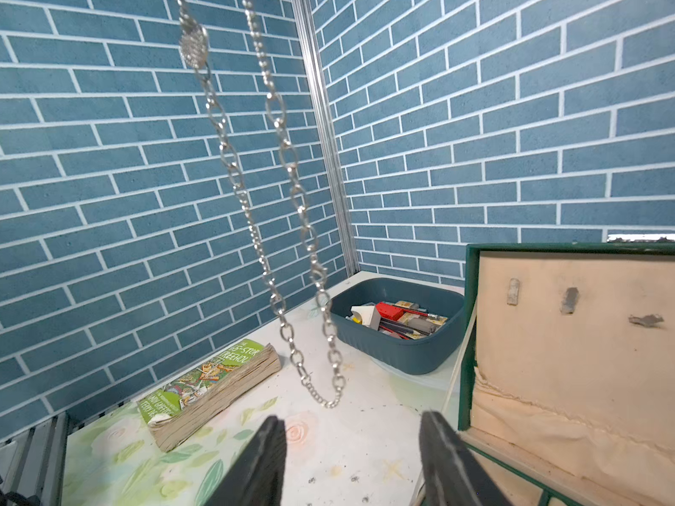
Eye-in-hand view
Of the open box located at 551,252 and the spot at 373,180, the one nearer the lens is the open box located at 551,252.
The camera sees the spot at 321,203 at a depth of 86.7 cm.
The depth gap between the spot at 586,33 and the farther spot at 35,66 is 8.1 cm.
